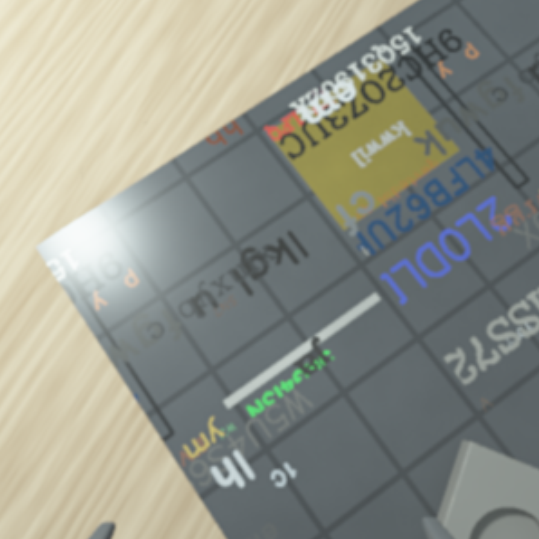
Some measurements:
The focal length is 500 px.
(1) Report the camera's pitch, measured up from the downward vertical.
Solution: 16 degrees
